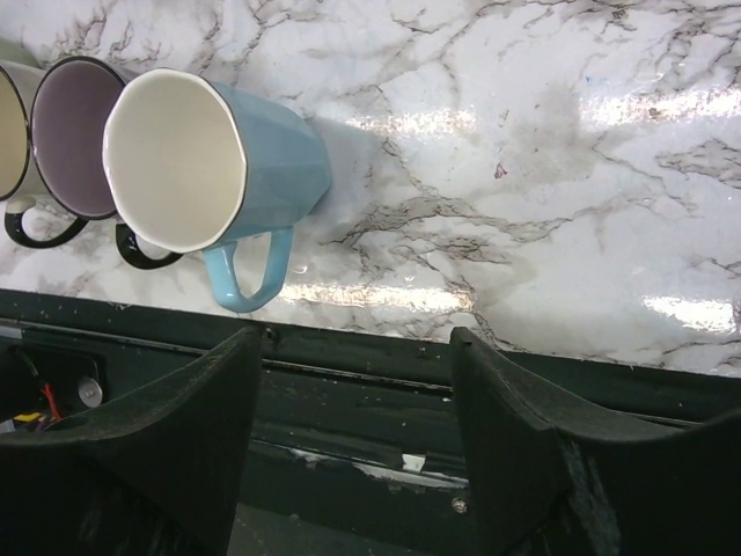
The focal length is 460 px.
Please estimate how far the light blue mug lies ahead of the gripper tips along its pointing axis. 12 cm
The handle at pixel [220, 257]: still ahead of the fingertips after they advance 3 cm in the direction they face? Answer yes or no. yes
Left or right of the gripper: the light blue mug? left
The handle at pixel [220, 257] sits on which side of the fingers, left or right? left
